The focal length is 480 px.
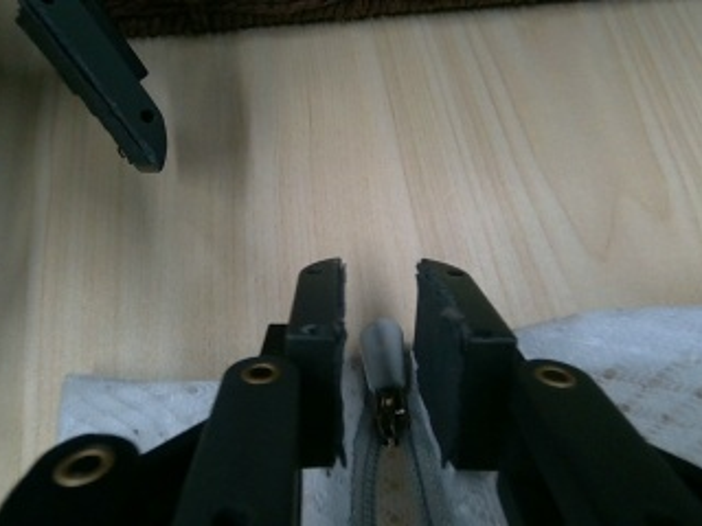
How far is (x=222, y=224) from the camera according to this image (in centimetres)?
13.4

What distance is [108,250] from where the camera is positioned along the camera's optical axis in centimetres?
13.0

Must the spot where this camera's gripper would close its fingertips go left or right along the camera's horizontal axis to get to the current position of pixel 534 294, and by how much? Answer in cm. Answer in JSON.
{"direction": "right", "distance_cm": 4.4}

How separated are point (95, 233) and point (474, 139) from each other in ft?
0.374

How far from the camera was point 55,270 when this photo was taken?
0.128m

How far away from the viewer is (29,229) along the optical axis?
0.132m

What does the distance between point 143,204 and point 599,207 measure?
0.427 ft

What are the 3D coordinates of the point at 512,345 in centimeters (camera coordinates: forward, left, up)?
(6.9, -2.3, -1.2)

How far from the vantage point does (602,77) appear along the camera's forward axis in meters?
0.153

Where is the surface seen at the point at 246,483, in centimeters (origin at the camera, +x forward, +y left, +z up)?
(4.7, 1.1, -2.2)

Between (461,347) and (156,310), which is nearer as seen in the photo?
(461,347)

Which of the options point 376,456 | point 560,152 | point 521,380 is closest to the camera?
point 521,380

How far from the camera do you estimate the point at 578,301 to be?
127 mm

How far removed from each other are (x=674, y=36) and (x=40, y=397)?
0.218 m

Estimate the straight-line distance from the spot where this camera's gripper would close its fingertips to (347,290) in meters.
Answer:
0.015

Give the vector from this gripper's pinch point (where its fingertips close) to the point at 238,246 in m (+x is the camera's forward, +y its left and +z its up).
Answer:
(0.019, 0.036, 0.011)

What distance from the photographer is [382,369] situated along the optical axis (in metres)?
0.094

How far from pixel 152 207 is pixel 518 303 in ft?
0.345

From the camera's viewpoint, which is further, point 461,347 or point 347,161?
point 347,161

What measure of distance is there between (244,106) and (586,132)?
10.5 cm

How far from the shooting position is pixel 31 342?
121 mm

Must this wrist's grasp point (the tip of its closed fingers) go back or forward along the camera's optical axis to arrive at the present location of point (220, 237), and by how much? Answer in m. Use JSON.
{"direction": "forward", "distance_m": 0.020}

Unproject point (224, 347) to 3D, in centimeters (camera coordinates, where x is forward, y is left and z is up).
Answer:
(12.1, 3.2, -2.2)

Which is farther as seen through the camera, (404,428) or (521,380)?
(404,428)

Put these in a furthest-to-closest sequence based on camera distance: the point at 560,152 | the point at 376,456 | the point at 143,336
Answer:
the point at 560,152 → the point at 143,336 → the point at 376,456

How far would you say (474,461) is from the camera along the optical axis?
7.3 centimetres

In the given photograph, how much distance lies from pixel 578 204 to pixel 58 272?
0.146m
